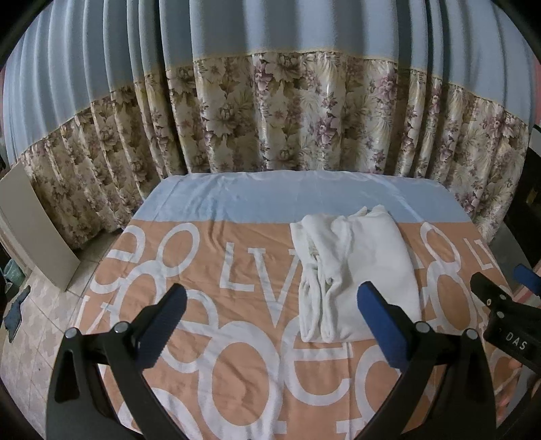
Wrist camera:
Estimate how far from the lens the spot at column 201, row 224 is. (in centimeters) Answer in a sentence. The camera sees the spot at column 201, row 224 at a depth of 47.4cm.
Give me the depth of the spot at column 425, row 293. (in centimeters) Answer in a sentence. The spot at column 425, row 293 is at a depth of 29.5cm.
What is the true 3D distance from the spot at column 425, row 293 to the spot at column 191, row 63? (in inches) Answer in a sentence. The segment joining the spot at column 425, row 293 and the spot at column 191, row 63 has a length of 39.2in.
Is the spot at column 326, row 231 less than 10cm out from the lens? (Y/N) N
